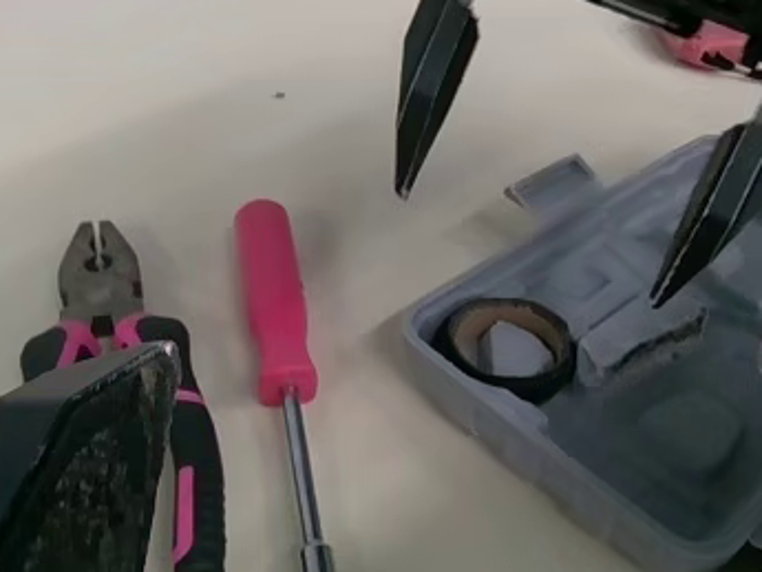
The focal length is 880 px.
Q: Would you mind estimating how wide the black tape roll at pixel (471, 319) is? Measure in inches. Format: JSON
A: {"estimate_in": 1.6}
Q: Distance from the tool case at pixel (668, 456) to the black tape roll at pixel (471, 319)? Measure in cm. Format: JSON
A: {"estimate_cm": 7.3}
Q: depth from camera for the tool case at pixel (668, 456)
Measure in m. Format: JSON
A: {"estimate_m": 0.247}
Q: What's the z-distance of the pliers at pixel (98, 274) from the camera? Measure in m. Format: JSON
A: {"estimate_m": 0.282}
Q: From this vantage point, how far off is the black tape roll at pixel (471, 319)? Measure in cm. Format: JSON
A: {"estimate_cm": 28.2}
